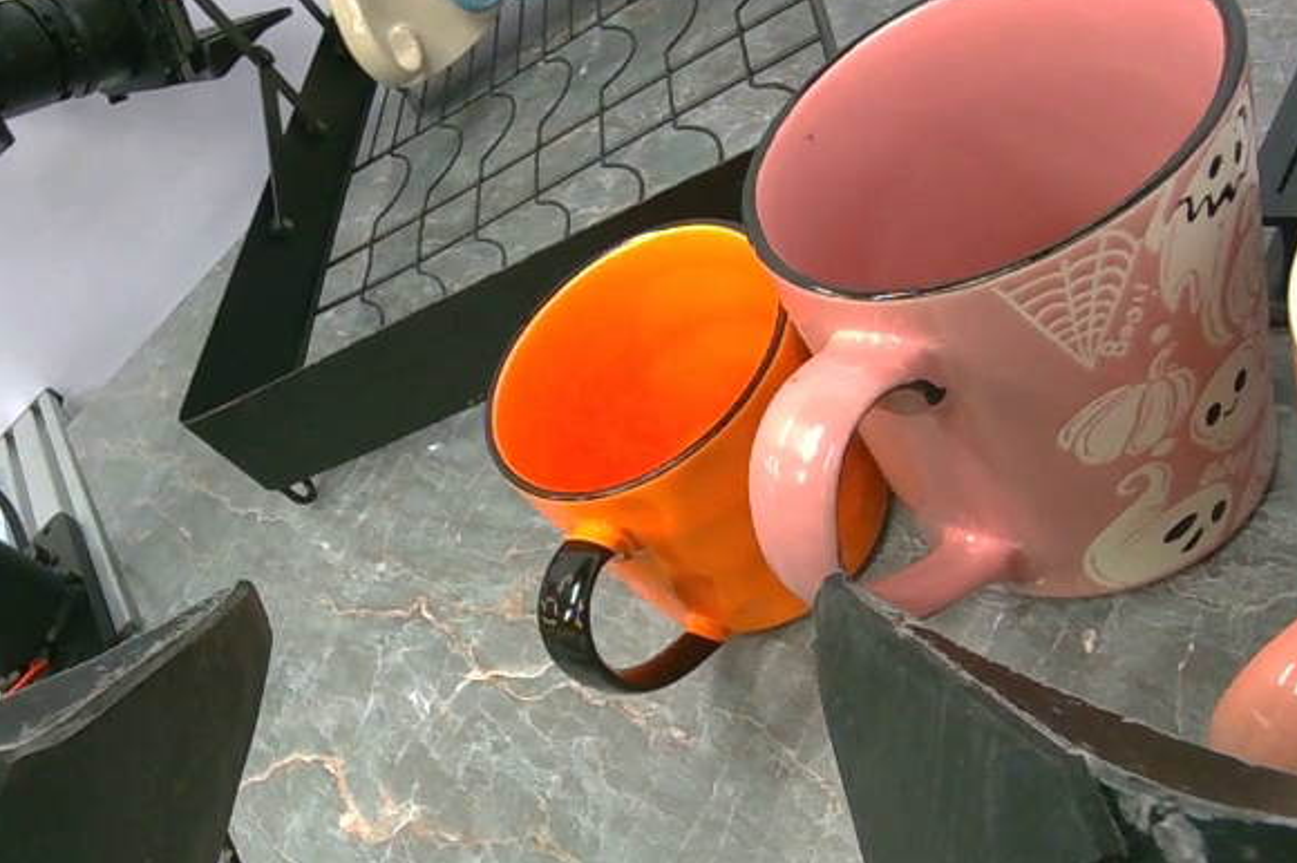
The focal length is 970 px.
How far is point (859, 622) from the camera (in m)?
0.128
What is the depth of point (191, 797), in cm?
11.7
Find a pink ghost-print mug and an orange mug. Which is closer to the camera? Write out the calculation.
Pink ghost-print mug: at (1002, 217), depth ≈ 22.6 cm
Orange mug: at (654, 356), depth ≈ 28.1 cm
Comparison: 22.6 < 28.1
Closer: pink ghost-print mug
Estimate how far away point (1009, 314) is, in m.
0.158
